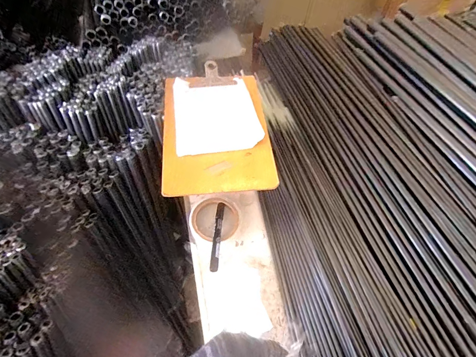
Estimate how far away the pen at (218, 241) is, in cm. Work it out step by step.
Opposite edges: (221, 202), (213, 272)
Real size across the view ≈ 12.9 cm
Size in the image = √((221 − 213)² + (272 − 202)²) = 70 px
Focal length ≈ 280 px
Depth = focal length × real size ÷ size in the image = 280 × 12.9 ÷ 70 = 51.6 cm
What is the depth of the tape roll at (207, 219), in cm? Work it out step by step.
Opposite edges: (191, 219), (239, 219)
Real size across the view ≈ 9.3 cm
Size in the image = 239 − 191 = 48 px
Depth = focal length × real size ÷ size in the image = 280 × 9.3 ÷ 48 = 54.2 cm
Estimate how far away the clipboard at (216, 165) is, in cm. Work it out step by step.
Opposite edges: (209, 60), (209, 194)
Real size across the view ≈ 25.2 cm
Size in the image = 194 − 60 = 134 px
Depth = focal length × real size ÷ size in the image = 280 × 25.2 ÷ 134 = 52.7 cm
